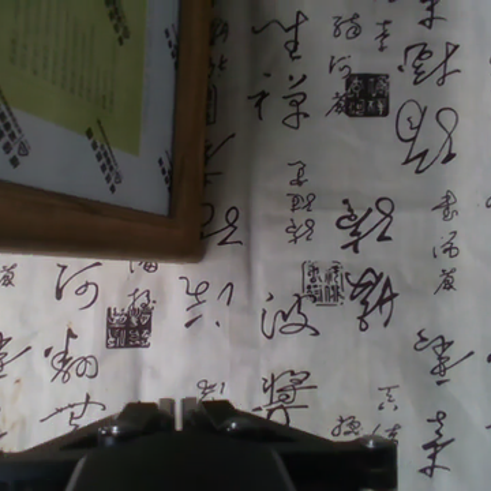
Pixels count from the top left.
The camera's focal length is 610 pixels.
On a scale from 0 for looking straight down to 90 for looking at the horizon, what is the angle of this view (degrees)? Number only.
5

